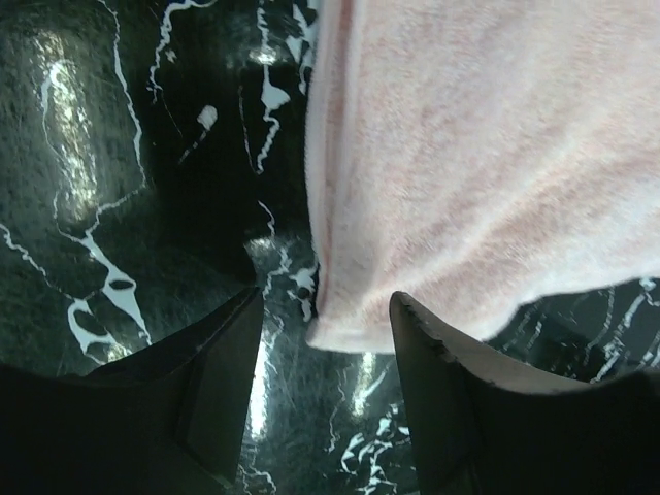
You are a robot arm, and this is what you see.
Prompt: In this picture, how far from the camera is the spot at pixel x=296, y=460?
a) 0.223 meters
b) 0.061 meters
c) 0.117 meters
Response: a

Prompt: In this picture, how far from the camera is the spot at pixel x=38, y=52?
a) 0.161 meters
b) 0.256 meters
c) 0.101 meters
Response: c

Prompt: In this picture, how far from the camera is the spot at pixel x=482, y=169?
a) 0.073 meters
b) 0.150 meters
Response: b

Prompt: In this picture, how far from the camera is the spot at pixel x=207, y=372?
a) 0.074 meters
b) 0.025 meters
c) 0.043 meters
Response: a

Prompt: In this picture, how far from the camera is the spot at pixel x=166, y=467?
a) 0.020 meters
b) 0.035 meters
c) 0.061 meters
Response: c

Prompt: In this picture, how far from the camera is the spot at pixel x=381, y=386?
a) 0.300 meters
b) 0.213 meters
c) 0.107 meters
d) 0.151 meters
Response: b

